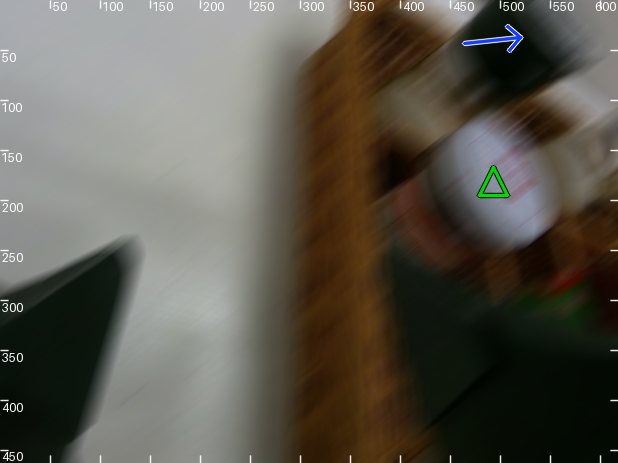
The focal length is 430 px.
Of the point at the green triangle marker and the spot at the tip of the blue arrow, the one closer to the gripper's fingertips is the point at the green triangle marker.
